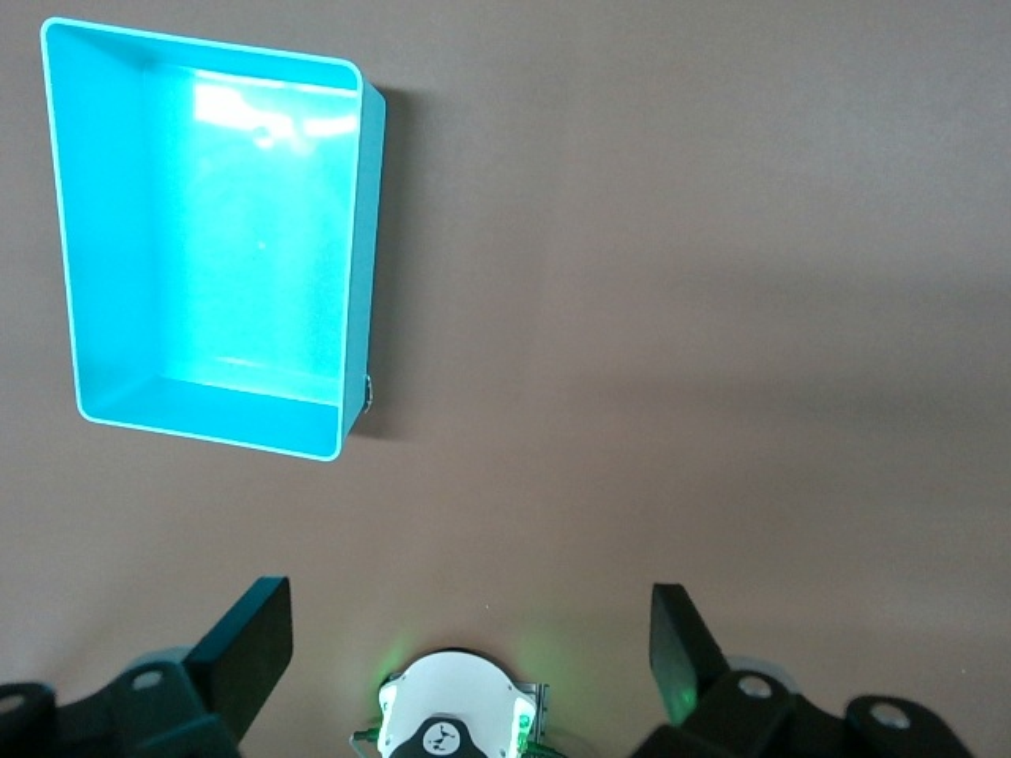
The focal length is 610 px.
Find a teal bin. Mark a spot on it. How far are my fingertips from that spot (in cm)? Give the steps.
Where the fingertips would meet: at (472, 617), depth ~ 16.4 cm
Teal bin: at (218, 165), depth ~ 56.3 cm
Forward = object depth - fingertip depth = 56.3 - 16.4 = 39.9 cm
Right of the fingertips ~ -26.0 cm
Down from the fingertips ~ -26.7 cm
Total distance = sqrt(forward**2 + right**2 + down**2) = sqrt(39.9**2 + (-26.0)**2 + (-26.7)**2) = 54.6 cm
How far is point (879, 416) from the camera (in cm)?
59.4
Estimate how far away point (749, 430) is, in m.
0.61
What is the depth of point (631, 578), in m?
0.67
